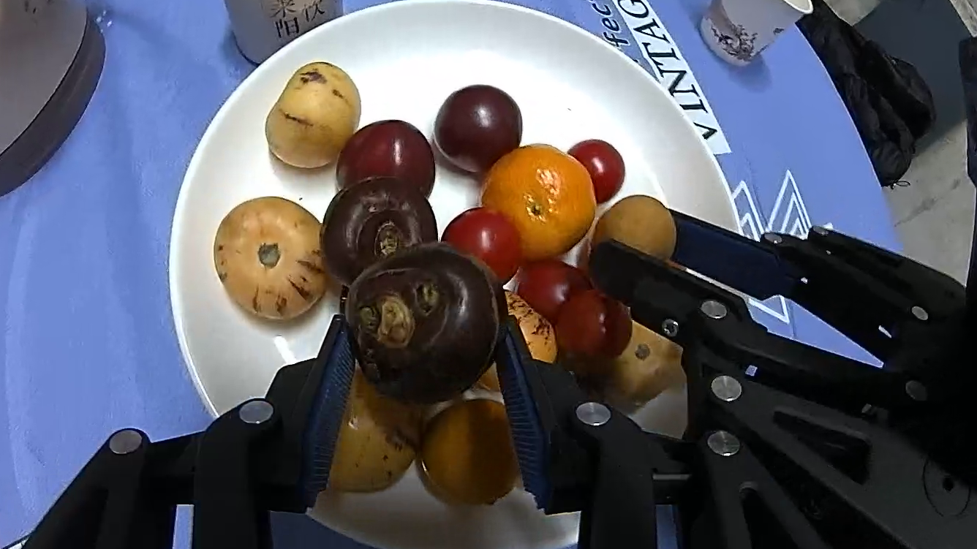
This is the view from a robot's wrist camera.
Operator: Test: the dark purple-brown fruit width greater than 73 mm? Reply YES or NO.
Robot: NO
Operator: In this picture, how far from the camera is the white plate, in mm? Use a full sentence.
Robot: From the lens, the white plate is about 220 mm away.
